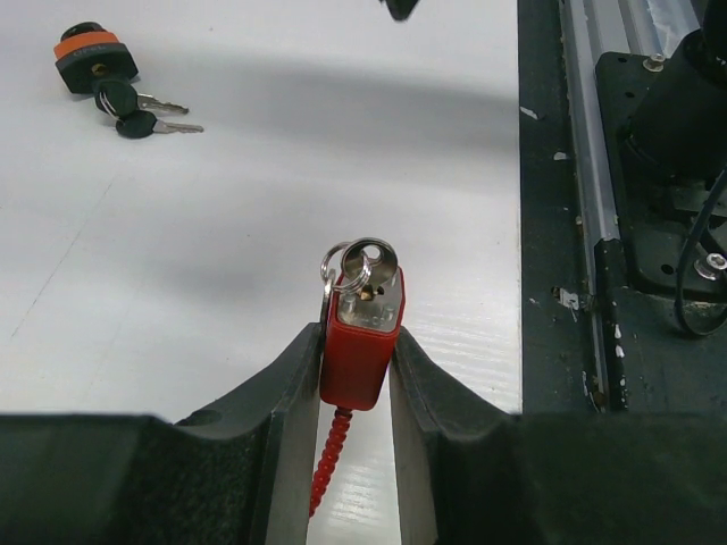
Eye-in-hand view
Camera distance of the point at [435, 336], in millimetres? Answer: Estimated at 209 millimetres.
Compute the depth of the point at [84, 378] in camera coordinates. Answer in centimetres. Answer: 19.6 centimetres from the camera.
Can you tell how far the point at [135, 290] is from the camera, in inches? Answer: 8.7 inches from the camera.
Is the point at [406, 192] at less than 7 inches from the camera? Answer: No
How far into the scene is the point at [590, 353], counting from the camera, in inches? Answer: Around 8.8 inches.
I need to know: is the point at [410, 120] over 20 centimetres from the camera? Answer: Yes
